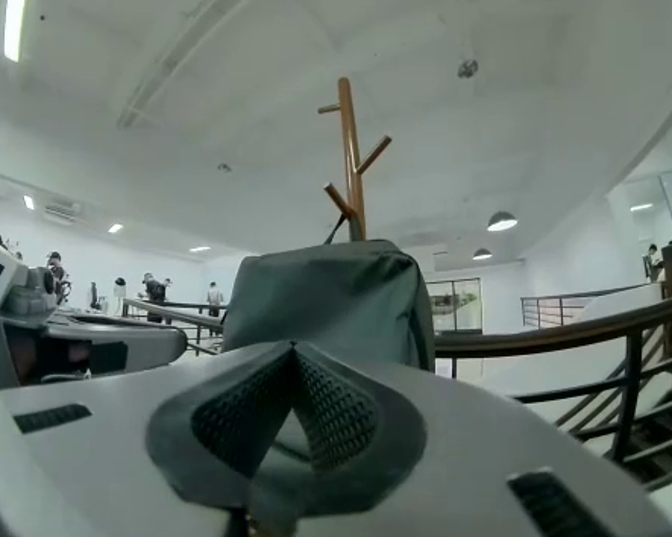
Give the depth of the bag near (x=334, y=302) relative to the camera. Answer: Around 0.30 m.
From where this photo was taken, how far away is the rack near (x=351, y=155)? Answer: Around 0.47 m.
As seen in the photo, which lies farther from the camera: pixel (x=269, y=141) or pixel (x=241, y=307)? Answer: Pixel (x=269, y=141).
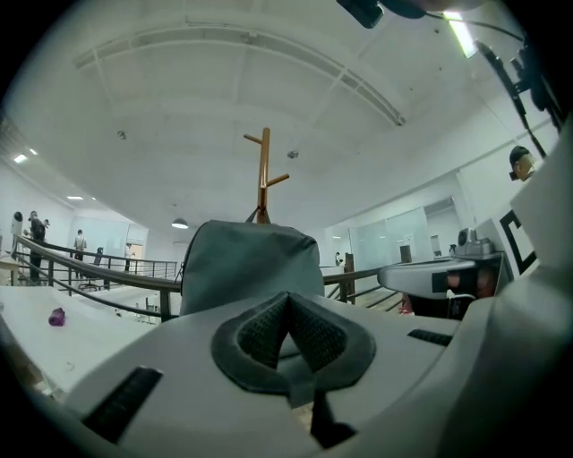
Give the depth of pixel (x=329, y=199) relative to the camera. Answer: Around 3.95 m.
From where this photo was taken, how far away is pixel (x=362, y=127)? Answer: Around 2.32 m.
As seen in the photo, which lies farther from the camera: the rack near (x=263, y=173) or pixel (x=329, y=203)? Answer: Pixel (x=329, y=203).
